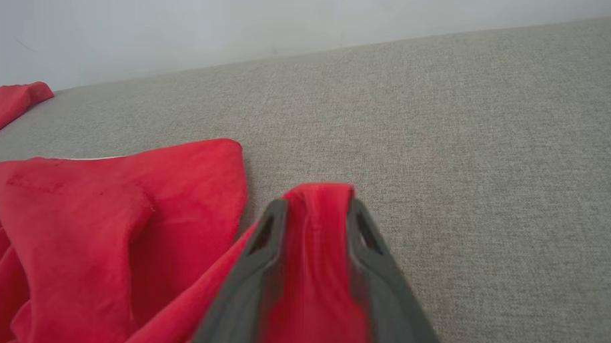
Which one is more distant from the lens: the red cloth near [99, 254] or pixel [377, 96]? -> pixel [377, 96]
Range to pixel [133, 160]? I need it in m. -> 0.20 m
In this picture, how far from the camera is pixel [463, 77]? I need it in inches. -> 9 in
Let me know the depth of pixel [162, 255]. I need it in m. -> 0.16 m
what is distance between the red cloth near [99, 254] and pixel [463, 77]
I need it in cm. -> 25 cm
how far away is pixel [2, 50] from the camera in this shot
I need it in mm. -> 607 mm
